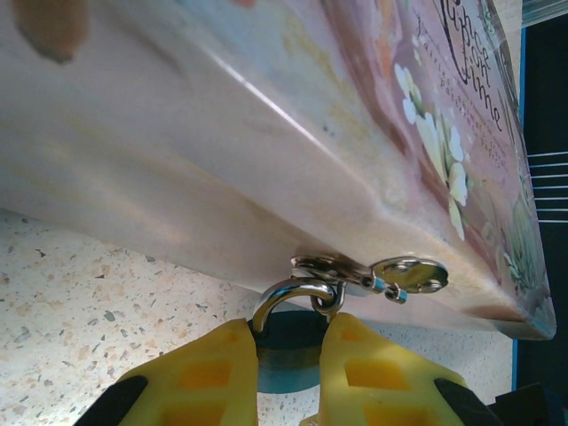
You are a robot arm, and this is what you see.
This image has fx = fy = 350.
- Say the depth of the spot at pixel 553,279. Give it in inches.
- Around 21.4 in.
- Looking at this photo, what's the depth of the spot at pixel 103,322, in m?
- Close to 0.131 m.
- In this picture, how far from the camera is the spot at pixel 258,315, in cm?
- Depth: 8.7 cm.
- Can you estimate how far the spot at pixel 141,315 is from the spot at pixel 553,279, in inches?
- Somewhere around 25.0 in.
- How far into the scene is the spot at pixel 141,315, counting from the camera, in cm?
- The camera is 14.1 cm from the spot at pixel 141,315.
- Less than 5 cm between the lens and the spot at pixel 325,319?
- no
